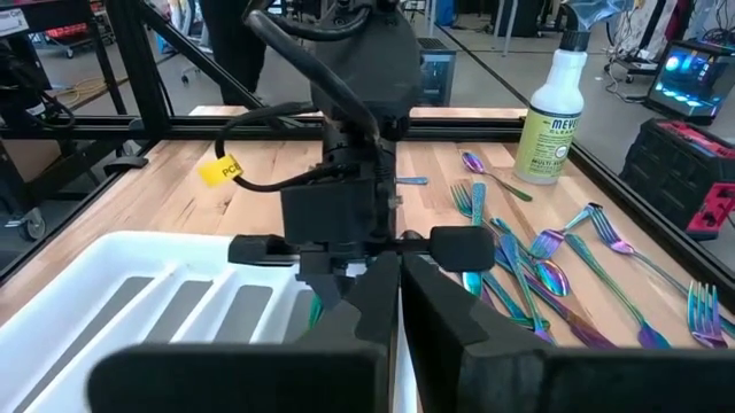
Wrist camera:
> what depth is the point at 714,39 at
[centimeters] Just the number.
277.5
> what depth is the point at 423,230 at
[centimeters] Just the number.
46.3
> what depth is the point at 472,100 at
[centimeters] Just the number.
307.5
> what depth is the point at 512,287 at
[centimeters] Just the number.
38.3
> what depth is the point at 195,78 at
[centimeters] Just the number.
350.5
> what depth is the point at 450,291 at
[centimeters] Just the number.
7.8
